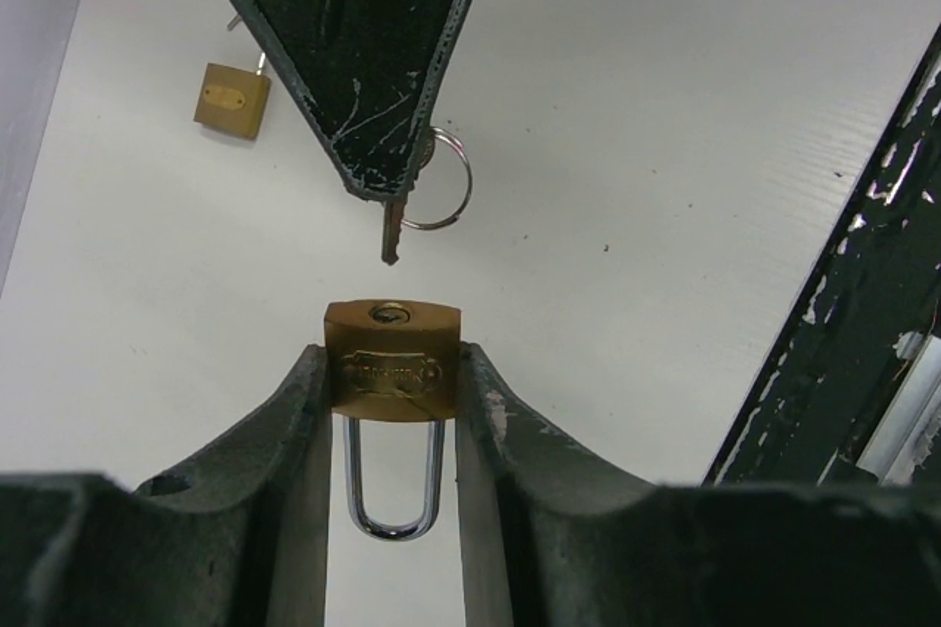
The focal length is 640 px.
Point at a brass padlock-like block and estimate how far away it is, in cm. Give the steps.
Position in the image: (393, 339)
Opposite edges: (392, 300), (392, 421)
Apparent size = 421 - 300 = 121 px
Actual size ≈ 2.7 cm
Distance = focal length × actual size / apparent size = 640 × 2.7 / 121 = 14.3 cm
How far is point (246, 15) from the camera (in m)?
0.113
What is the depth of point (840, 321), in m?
0.306
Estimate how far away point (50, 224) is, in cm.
66.9
